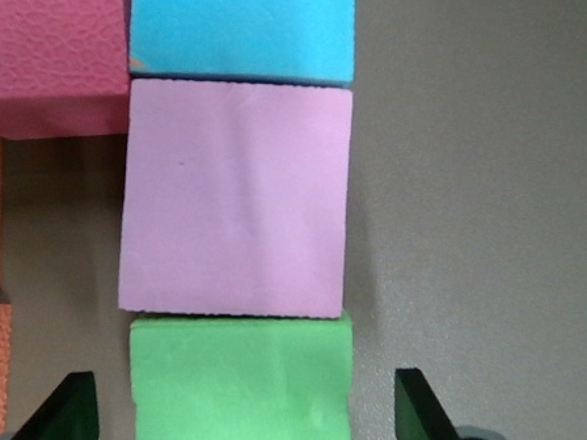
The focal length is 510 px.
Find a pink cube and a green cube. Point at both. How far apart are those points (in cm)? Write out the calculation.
Pink cube: pixel (236, 198), depth: about 13.3 cm
Green cube: pixel (241, 410), depth: about 13.1 cm
Difference across the image: about 5.5 cm
Depth difference = 13.3 - 13.1 = 0.2 cm
Straight-line distance = sqrt(difference across the image^2 + depth difference^2) = sqrt(5.5^2 + 0.2^2) = 5.5 cm
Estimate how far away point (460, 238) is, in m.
0.196
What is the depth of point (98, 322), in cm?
19.0
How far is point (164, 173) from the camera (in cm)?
13.2
